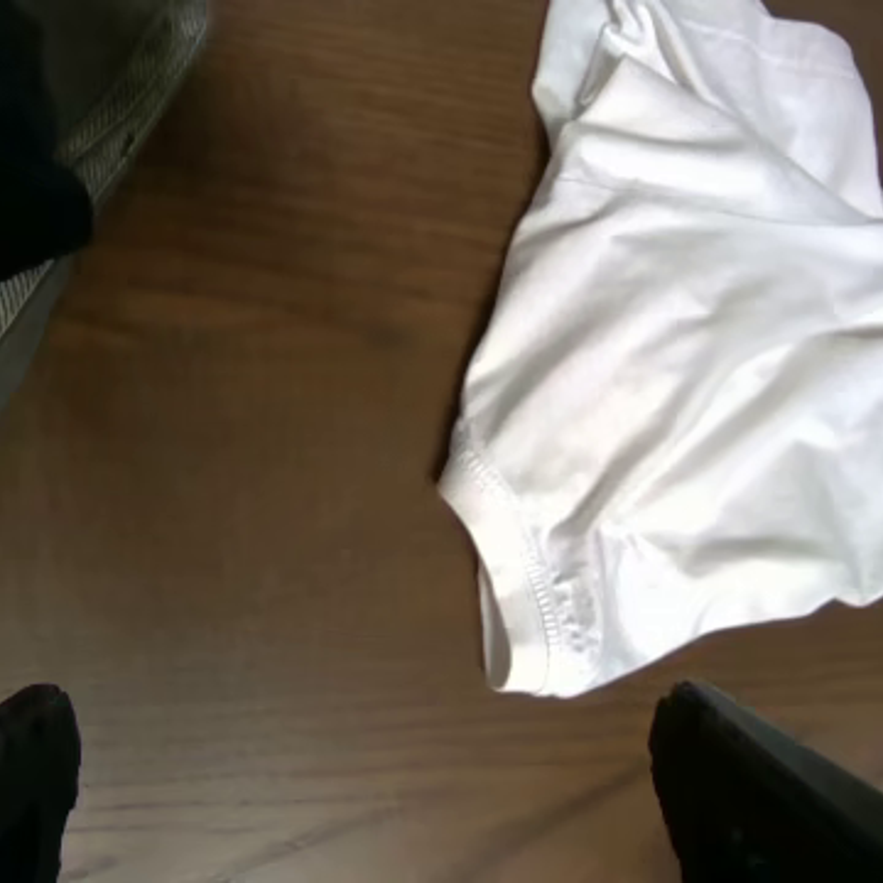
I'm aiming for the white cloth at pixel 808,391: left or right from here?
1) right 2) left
1
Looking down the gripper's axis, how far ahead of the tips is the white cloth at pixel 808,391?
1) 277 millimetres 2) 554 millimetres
1
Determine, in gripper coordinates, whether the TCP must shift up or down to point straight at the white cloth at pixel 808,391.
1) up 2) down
2
